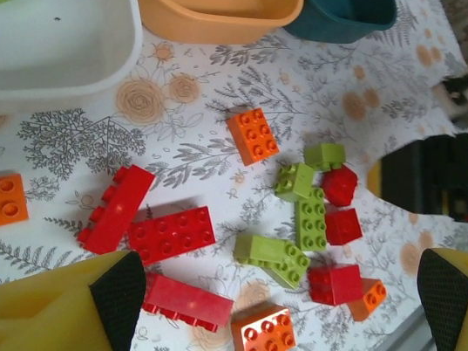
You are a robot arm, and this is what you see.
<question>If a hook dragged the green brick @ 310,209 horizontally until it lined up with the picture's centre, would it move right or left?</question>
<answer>left</answer>
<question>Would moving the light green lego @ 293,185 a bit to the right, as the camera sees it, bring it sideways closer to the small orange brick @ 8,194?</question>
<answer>no</answer>
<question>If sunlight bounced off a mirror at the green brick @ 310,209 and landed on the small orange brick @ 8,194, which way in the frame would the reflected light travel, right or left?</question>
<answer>left</answer>
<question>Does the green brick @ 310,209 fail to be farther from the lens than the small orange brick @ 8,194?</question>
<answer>no</answer>
